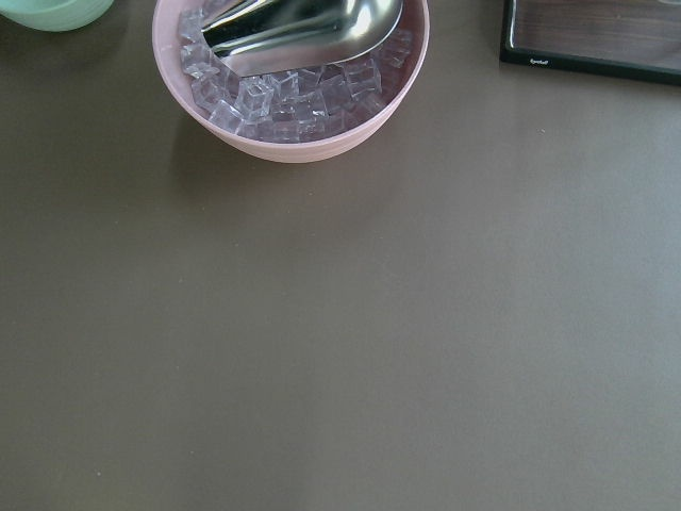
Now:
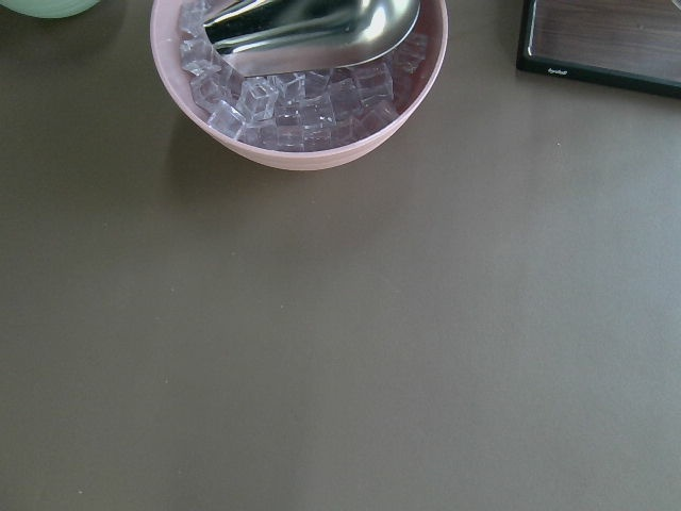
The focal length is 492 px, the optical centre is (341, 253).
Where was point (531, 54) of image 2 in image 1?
[513, 46]
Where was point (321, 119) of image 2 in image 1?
[315, 114]
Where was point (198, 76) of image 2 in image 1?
[198, 78]
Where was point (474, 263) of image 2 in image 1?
[465, 246]
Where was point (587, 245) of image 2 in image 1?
[574, 225]
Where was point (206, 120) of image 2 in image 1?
[207, 118]
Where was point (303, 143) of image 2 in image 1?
[299, 136]
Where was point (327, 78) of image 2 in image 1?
[318, 75]
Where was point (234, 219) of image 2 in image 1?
[236, 213]
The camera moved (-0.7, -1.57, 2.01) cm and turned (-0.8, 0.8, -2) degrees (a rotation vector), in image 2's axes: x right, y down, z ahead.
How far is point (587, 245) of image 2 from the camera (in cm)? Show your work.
Match in image 1: (574, 225)
Lens distortion: small
Without the rotation = (574, 225) rotated by (0.8, -0.8, 2) degrees = (567, 226)
Shift in x = 567 - 587 = -20 px
Pixels from centre = 567 - 341 = 226 px
Depth = (focal length * move right - pixels from centre * move ahead) / shift = (492 * (-0.7) - 226 * 2.01) / (-20) = (-344.4 - 454.26) / (-20) = -798.66 / (-20) = 39.9 cm
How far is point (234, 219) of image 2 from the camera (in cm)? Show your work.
Match in image 1: (236, 213)
Lens distortion: small
Without the rotation = (236, 213) rotated by (0.8, -0.8, 2) degrees = (230, 202)
Shift in y = 202 - 219 = -17 px
Pixels from centre = 202 - 253 = -51 px
Depth = (focal length * move down - pixels from centre * move ahead) / shift = (492 * (-1.57) - (-51) * 2.01) / (-17) = (-772.44 - (-102.51)) / (-17) = -669.93 / (-17) = 39.4 cm
